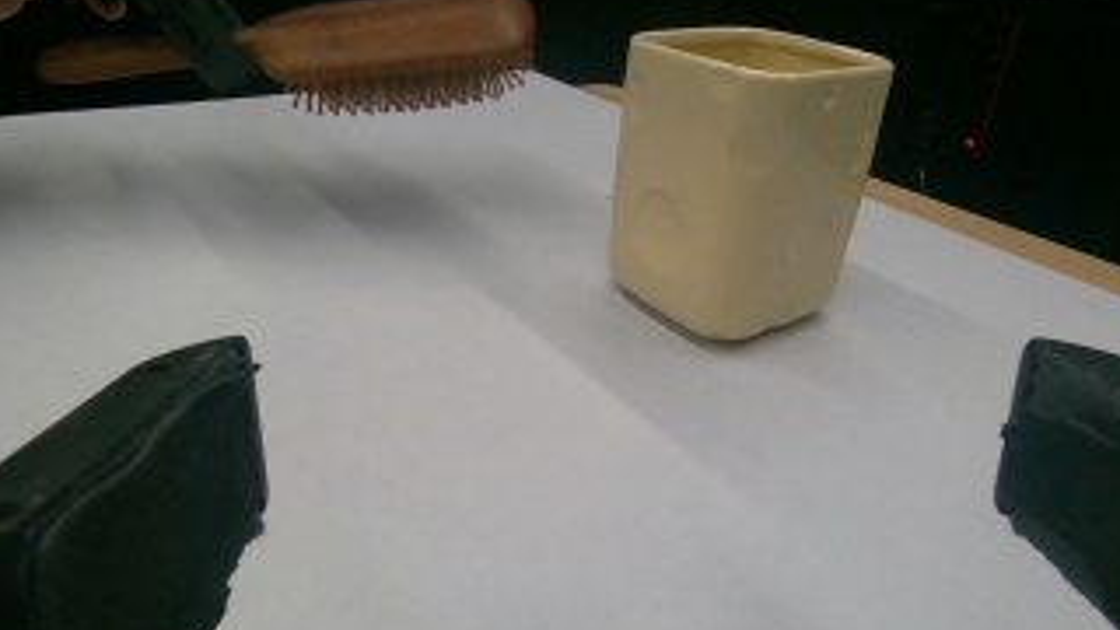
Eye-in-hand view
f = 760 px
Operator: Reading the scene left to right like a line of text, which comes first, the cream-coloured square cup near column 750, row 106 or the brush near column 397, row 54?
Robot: the brush
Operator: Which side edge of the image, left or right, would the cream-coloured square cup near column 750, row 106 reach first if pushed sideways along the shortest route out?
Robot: right
